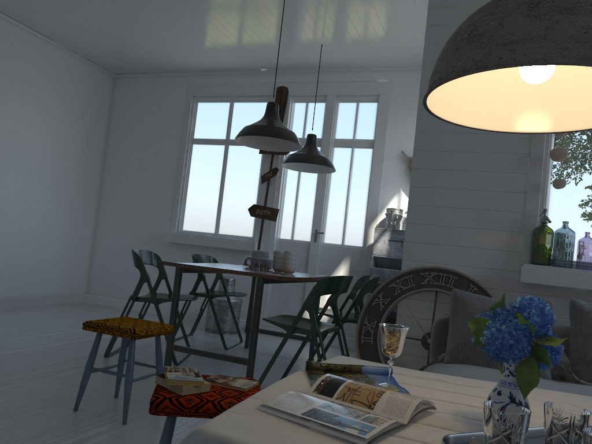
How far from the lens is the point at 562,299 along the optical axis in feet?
12.1

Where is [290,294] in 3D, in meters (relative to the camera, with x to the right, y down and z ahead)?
(-0.07, 0.86, 6.96)

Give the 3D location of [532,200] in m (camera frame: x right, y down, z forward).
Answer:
(1.75, -0.23, 3.80)

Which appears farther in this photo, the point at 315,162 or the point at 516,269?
the point at 315,162

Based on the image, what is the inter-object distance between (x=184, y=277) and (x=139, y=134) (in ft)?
7.83

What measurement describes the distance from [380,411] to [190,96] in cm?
710

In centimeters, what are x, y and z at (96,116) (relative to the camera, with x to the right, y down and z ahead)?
(-311, -179, 798)

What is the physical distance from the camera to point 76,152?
766 cm

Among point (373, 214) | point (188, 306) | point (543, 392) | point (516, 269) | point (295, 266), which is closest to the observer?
point (543, 392)

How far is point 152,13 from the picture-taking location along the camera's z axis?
231 inches

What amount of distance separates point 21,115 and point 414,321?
574 centimetres

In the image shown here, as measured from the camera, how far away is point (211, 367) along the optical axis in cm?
468

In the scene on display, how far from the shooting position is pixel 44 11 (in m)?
6.16

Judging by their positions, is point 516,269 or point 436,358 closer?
point 436,358

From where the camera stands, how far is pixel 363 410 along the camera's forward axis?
4.24 feet

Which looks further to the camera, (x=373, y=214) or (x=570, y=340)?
(x=373, y=214)

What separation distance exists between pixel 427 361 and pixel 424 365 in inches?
6.9

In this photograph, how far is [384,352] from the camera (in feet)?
5.28

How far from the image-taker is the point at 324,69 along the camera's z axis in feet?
22.9

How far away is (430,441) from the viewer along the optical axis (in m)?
1.19

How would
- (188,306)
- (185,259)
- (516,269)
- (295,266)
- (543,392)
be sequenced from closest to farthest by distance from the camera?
(543,392), (516,269), (295,266), (188,306), (185,259)

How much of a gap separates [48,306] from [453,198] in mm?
5841

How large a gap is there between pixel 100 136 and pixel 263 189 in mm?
2939
